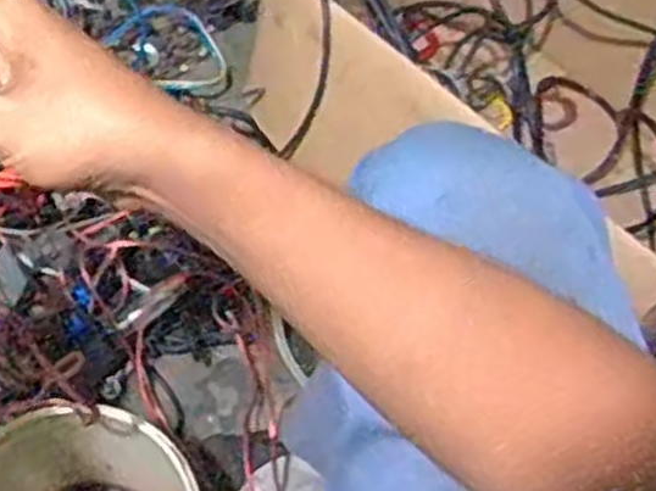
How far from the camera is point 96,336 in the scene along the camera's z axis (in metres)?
0.866

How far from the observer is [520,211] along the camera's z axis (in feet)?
1.495

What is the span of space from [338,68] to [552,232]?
1.439 ft

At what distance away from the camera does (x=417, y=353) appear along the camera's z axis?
393mm

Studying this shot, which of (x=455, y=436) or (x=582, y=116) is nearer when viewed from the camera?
(x=455, y=436)

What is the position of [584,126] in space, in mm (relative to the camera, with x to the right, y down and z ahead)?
(279, -132, 1101)

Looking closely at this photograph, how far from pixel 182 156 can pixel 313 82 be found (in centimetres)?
51.9

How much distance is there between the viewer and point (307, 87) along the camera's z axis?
2.913 ft

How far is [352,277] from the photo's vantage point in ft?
1.274

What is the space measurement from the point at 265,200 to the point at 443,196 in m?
0.104

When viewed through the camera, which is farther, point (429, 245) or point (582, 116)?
point (582, 116)

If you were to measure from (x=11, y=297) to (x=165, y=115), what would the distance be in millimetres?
552

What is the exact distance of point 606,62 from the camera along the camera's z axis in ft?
3.593

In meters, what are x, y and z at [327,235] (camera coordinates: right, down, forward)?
(-0.001, -0.004, 0.385)

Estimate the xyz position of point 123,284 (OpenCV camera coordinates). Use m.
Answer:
(-0.190, 0.036, 0.877)

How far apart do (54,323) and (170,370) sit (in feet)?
0.387

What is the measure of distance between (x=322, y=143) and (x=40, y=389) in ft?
1.124

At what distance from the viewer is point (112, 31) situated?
1.159 metres

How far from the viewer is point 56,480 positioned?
2.674 feet

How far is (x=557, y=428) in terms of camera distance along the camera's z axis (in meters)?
0.394
